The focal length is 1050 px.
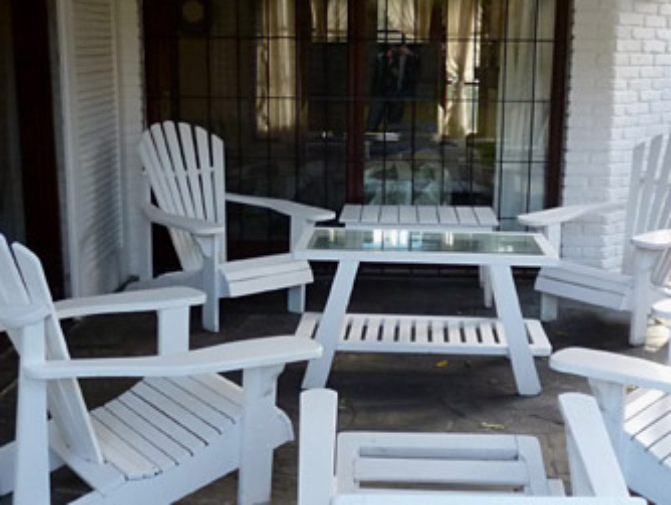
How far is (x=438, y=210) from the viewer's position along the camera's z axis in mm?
5378

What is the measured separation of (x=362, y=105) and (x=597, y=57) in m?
1.32

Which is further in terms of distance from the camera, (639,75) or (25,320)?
(639,75)

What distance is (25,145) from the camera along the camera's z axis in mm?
4925

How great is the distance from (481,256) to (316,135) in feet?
7.28

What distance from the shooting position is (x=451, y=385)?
4132mm

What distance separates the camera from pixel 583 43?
224 inches

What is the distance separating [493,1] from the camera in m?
5.80

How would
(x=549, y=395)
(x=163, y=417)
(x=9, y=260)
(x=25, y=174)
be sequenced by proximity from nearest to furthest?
1. (x=9, y=260)
2. (x=163, y=417)
3. (x=549, y=395)
4. (x=25, y=174)

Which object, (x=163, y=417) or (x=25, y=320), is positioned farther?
(x=163, y=417)

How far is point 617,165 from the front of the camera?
229 inches

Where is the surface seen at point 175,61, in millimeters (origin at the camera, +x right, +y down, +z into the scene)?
(-884, -1058, 5915)

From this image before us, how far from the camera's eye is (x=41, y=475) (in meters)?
2.60

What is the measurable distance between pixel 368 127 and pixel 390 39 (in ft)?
1.65

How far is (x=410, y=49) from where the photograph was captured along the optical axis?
5877 mm

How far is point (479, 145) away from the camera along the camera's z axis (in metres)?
6.01

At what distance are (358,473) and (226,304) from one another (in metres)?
2.93

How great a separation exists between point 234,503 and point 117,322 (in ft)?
7.04

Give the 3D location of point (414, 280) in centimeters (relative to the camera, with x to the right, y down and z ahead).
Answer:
(46, 16, 598)

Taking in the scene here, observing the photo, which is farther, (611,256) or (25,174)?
(611,256)

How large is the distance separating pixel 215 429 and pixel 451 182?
3438 millimetres

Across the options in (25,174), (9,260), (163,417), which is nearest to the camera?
(9,260)

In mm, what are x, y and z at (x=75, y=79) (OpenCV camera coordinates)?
(-1217, -807, 5008)
